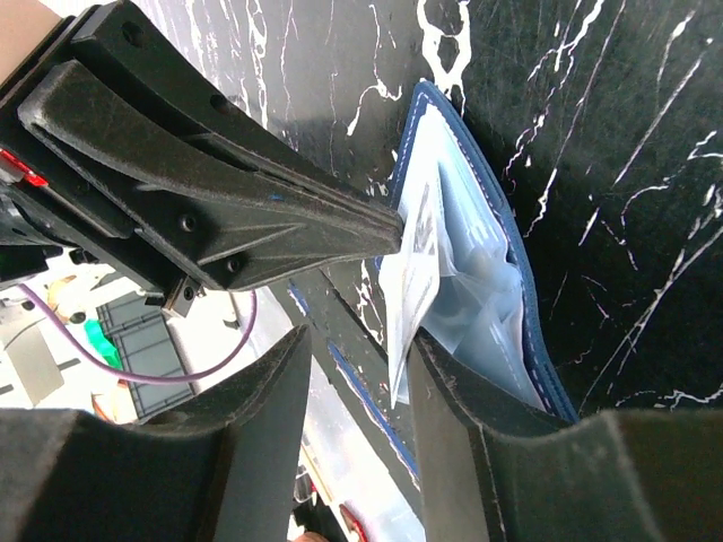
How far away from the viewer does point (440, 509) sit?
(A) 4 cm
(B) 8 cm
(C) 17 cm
(B)
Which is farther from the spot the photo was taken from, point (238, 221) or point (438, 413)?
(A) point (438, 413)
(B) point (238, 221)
(B)
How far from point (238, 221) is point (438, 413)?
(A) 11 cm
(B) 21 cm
(A)
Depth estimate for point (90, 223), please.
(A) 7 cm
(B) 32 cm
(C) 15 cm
(C)
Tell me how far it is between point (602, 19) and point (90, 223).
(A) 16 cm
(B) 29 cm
(A)
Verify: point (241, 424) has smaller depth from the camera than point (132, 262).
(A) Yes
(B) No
(A)
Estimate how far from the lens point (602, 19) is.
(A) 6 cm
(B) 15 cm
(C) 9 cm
(C)
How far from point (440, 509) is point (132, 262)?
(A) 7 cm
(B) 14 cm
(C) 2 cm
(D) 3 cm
(B)
